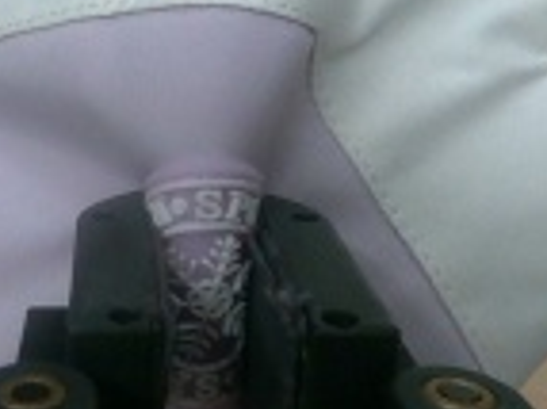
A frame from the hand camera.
depth reading for the cuff at column 204, row 296	9.1 cm
3D distance between the point at column 21, row 150 and the cuff at column 204, row 296	2.9 cm
distance between the point at column 418, row 200 and the point at column 24, row 231	4.8 cm
depth to the point at column 185, row 1	8.8 cm
true distance the point at column 262, row 338 to the point at column 185, row 1	3.6 cm
the point at column 21, row 150 distance to camera	9.7 cm
3D distance between the point at column 55, row 387 and the point at column 5, row 269	3.8 cm
